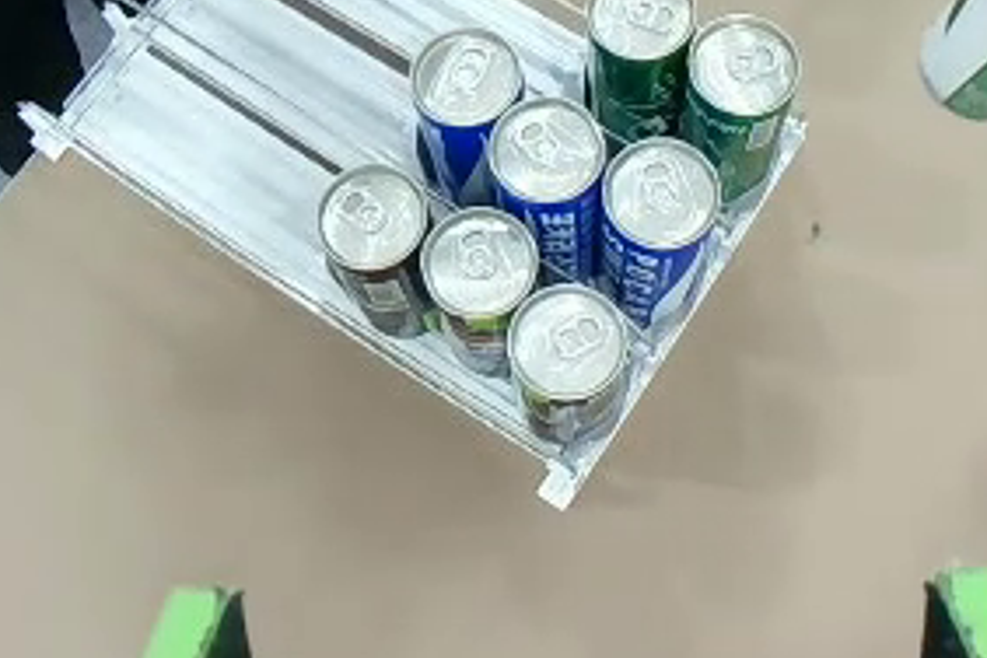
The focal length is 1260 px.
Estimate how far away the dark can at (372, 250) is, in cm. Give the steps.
Actual size ~ 4.3 cm
Endpoints: (323, 250), (418, 250)
Size in the image = 418 - 323 = 95 px
Distance from the camera = focal length * actual size / size in the image = 1260 * 4.3 / 95 = 57.0 cm
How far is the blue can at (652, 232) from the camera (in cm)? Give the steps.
Actual size ~ 4.4 cm
Endpoints: (605, 230), (706, 235)
Size in the image = sqrt((706 - 605)**2 + (235 - 230)**2) = 101 px
Distance from the camera = focal length * actual size / size in the image = 1260 * 4.4 / 101 = 54.9 cm
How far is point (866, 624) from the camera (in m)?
0.615
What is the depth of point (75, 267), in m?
0.678
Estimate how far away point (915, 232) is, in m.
0.691
